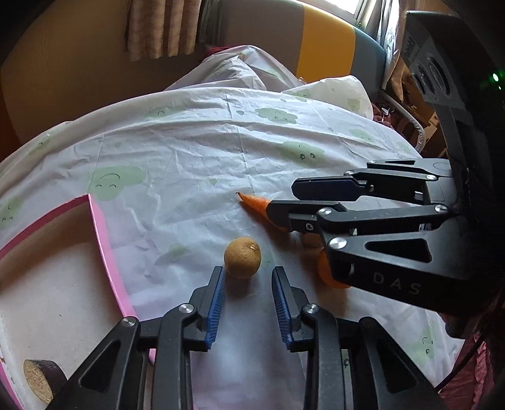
I'd like to know the width of the small round brown fruit at pixel <242, 254>.
Answer: ~0.9 inches.
